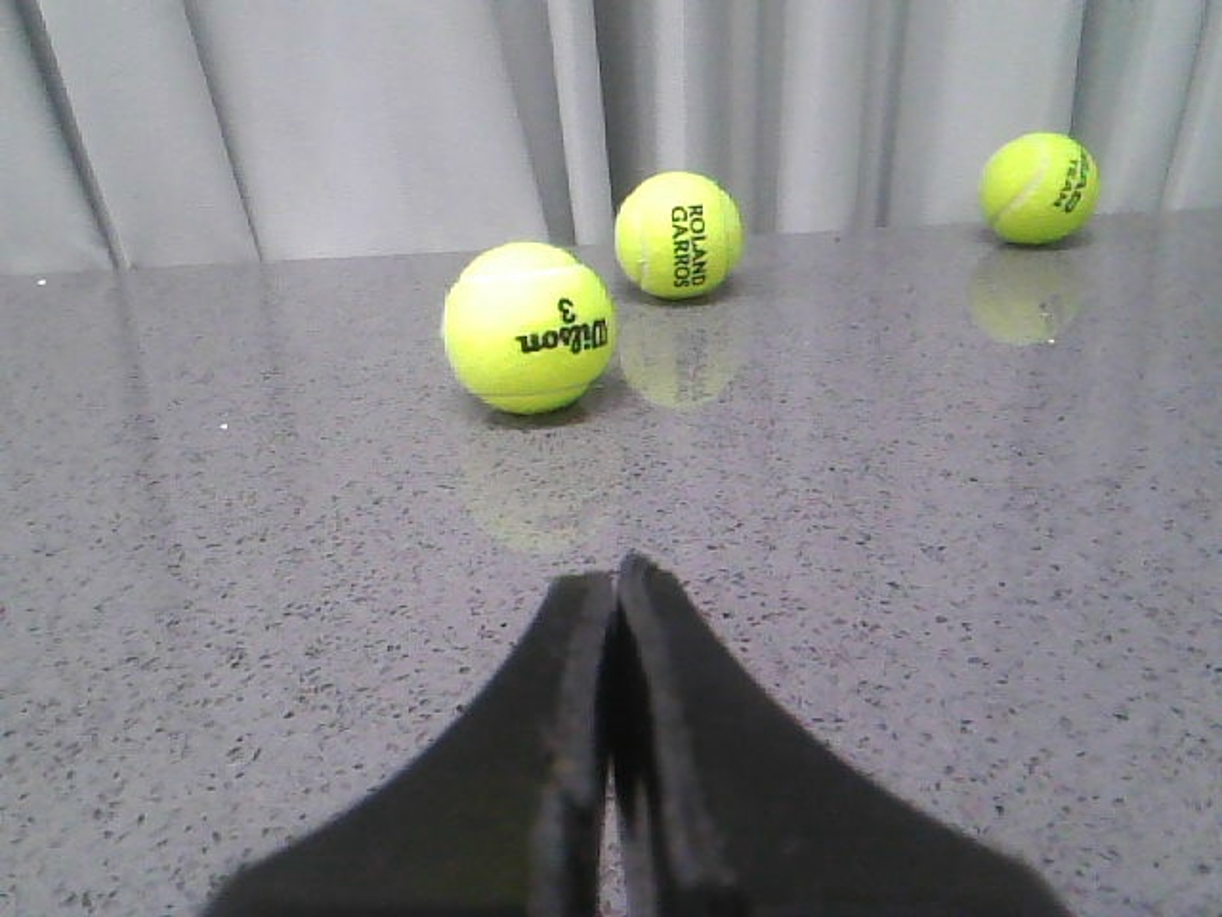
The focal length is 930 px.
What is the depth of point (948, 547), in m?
0.280
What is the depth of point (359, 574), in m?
0.285
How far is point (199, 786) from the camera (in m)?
0.210
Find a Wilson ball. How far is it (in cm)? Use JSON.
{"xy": [527, 319], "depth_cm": 34.5}
